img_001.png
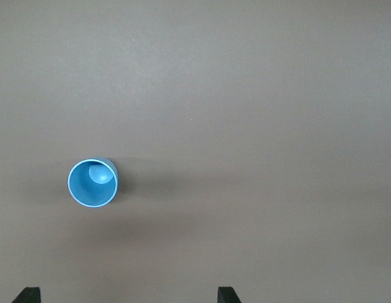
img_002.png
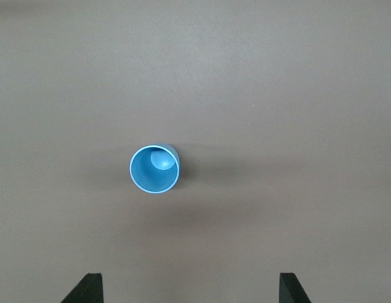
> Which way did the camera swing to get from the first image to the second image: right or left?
left
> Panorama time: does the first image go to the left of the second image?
no
